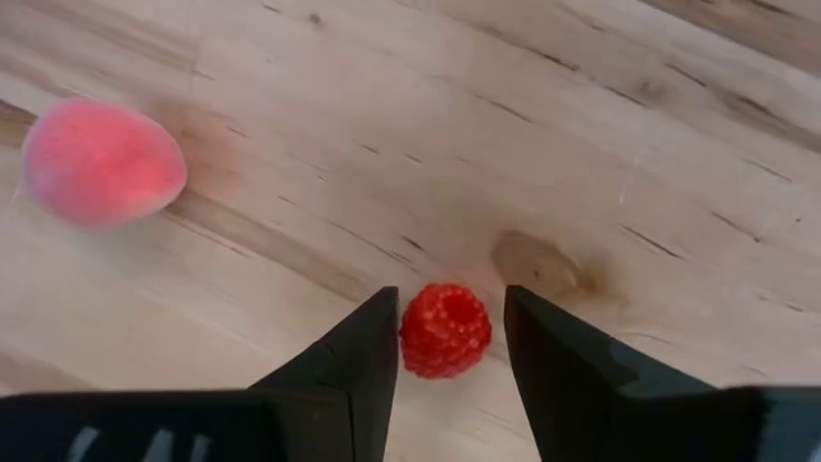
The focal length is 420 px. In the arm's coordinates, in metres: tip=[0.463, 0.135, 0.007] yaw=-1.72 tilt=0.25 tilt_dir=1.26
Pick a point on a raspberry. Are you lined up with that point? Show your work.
Raspberry: pixel (445, 330)
Spot straight below the gripper: (459, 303)
Offset right in the image ≈ -0.001 m
Offset up in the image ≈ -0.004 m
Image right, in the arm's axes = (cos(yaw), sin(yaw)) = (cos(-1.72), sin(-1.72)) = (-0.149, -0.989)
Image up, in the arm's axes = (-sin(yaw), cos(yaw)) = (0.989, -0.149)
Move = offset right × image right + offset up × image up = -0.001 × (-0.149, -0.989) + (-0.004) × (0.989, -0.149) = (-0.004, 0.002) m
New position = tip + move = (0.463, 0.135) + (-0.004, 0.002) = (0.459, 0.137) m
Distance to move = √((-0.004)² + 0.002²) = 0.004 m
Lined up (within 0.02 m)? 0.004 < 0.02, so yes
